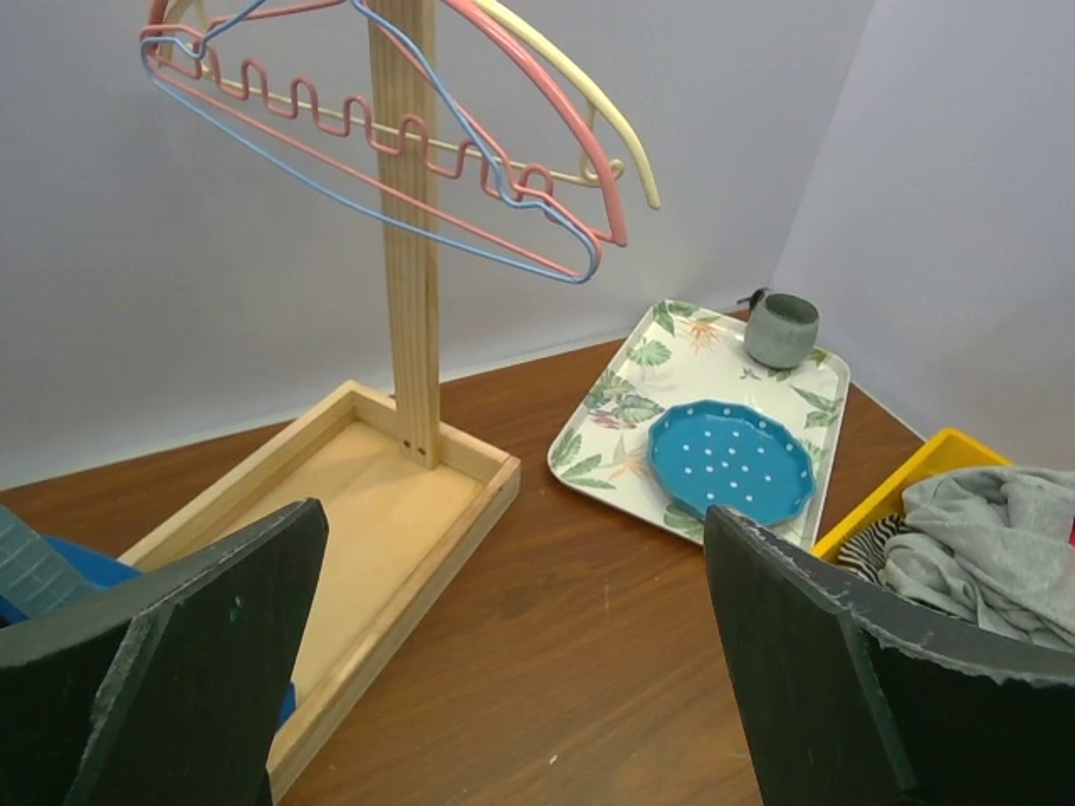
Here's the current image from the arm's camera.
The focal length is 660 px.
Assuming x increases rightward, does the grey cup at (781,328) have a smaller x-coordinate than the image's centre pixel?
No.

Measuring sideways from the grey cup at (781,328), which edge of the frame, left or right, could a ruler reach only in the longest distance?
Left.

